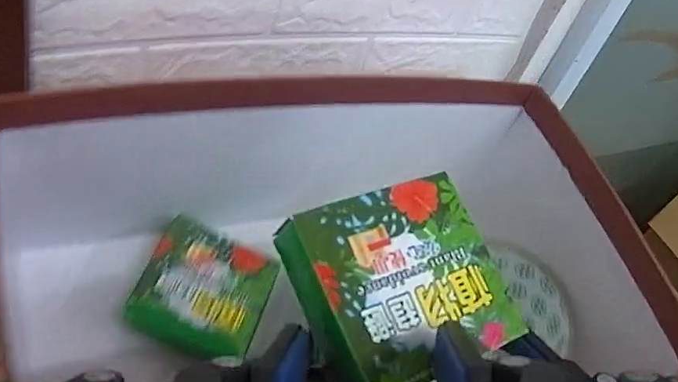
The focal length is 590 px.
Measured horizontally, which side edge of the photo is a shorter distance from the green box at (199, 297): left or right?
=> Left.
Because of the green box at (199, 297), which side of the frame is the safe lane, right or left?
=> Right.
